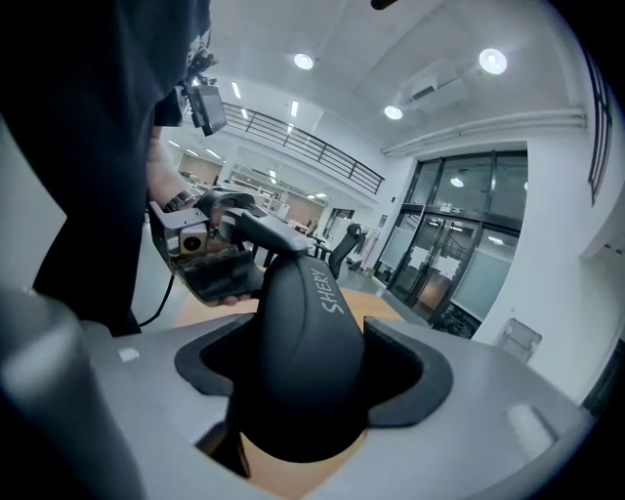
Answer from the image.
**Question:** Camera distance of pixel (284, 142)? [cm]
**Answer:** Approximately 386.3 centimeters.

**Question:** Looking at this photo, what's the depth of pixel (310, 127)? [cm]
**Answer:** Roughly 384.7 centimeters from the viewpoint.

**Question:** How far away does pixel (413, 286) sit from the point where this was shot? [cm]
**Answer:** Looks like 302.0 centimeters.

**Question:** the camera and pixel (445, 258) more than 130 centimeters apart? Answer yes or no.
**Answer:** Yes

